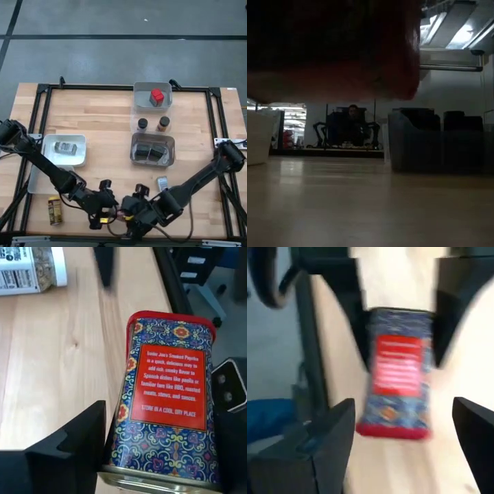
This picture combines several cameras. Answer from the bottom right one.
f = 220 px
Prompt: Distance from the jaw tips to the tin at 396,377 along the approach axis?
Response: 2.7 cm

